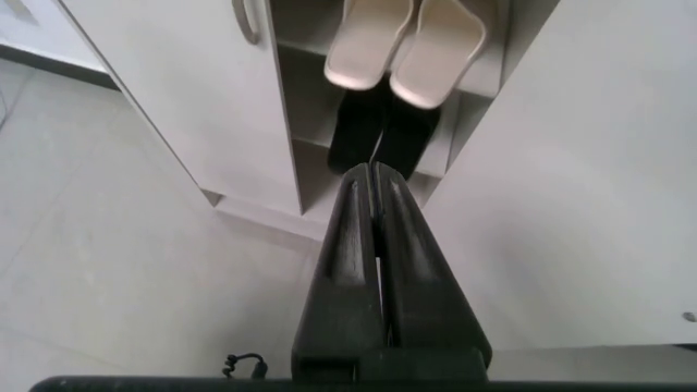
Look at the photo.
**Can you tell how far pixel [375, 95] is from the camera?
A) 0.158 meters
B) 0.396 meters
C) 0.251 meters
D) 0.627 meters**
D

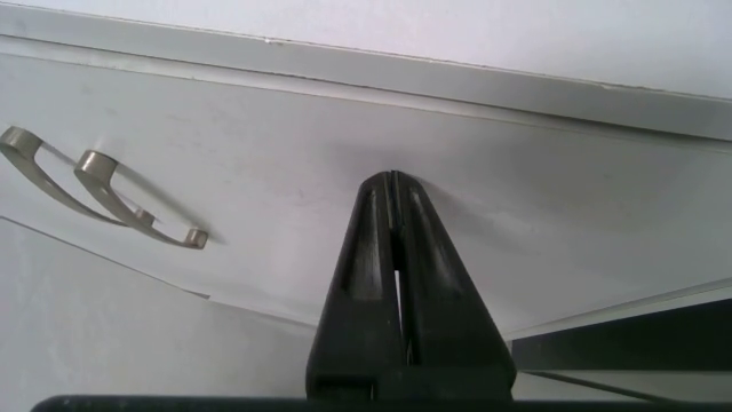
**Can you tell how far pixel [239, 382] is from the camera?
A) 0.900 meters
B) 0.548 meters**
A

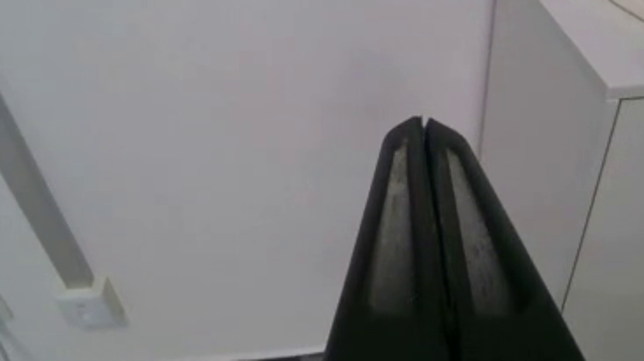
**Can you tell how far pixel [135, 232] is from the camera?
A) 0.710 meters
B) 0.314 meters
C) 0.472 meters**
A

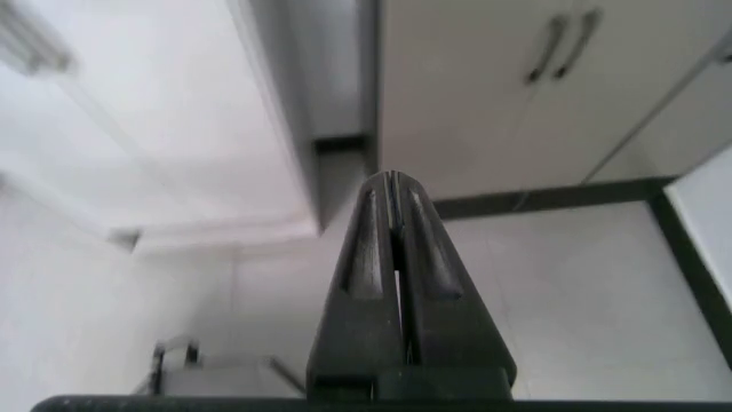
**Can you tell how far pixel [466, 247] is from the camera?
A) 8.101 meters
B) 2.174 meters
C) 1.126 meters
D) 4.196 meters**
C

